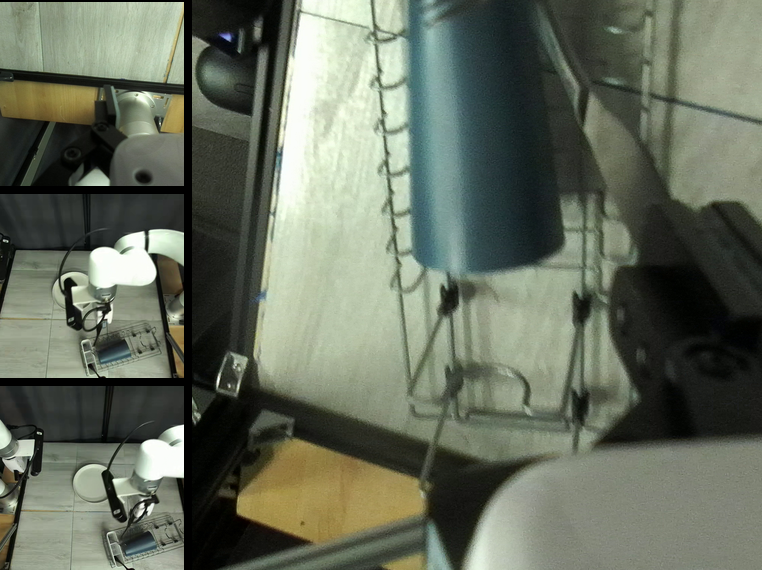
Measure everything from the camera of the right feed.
pixel (255, 183) z-depth = 56.2 centimeters
camera distance pixel (723, 15) minus pixel (701, 523) = 37.7 centimeters
far object pixel (650, 409) vs pixel (744, 137) = pixel (744, 137)
pixel (649, 128)/pixel (316, 380) farther from lens = pixel (316, 380)
3D distance between pixel (255, 183) and pixel (744, 137) = 31.8 centimeters
Distance (pixel (650, 409), pixel (316, 380)) = 53.7 centimeters
pixel (723, 15) / pixel (701, 523) distance = 42.8 centimeters
